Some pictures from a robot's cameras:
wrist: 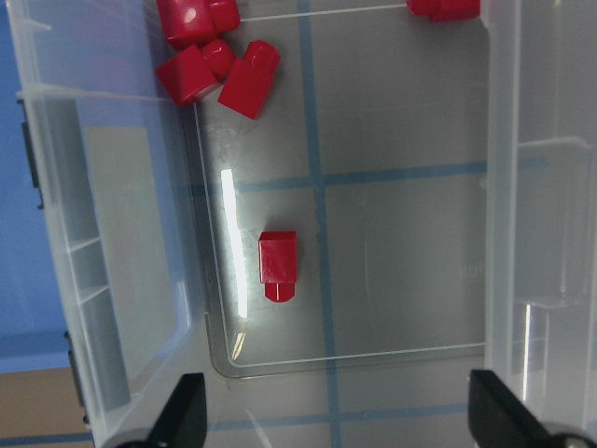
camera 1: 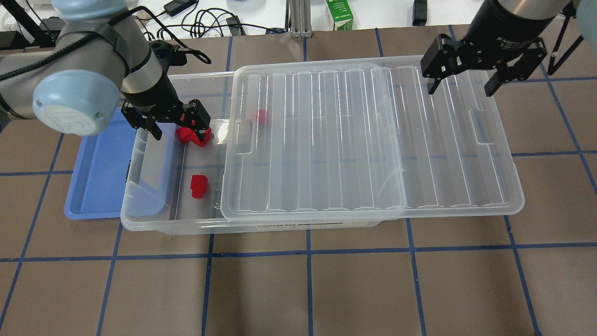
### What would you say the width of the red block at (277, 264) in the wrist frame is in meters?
0.032 m

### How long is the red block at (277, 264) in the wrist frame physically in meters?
0.064 m

